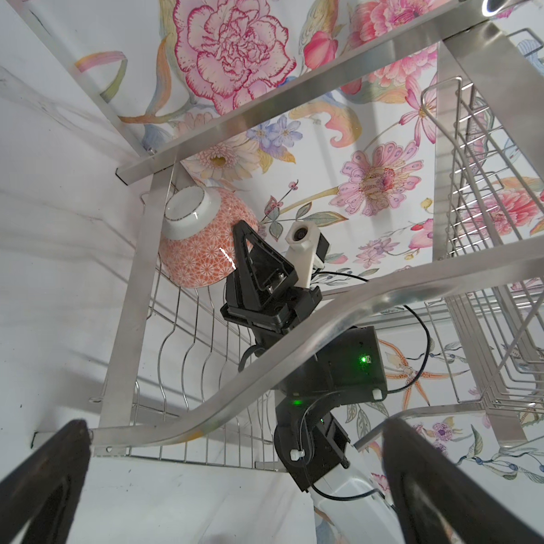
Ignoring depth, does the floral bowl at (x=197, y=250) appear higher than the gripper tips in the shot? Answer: yes
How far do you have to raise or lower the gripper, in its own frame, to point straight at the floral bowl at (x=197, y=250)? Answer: down: 1.2in
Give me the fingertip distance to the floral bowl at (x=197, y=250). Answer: 8.2in
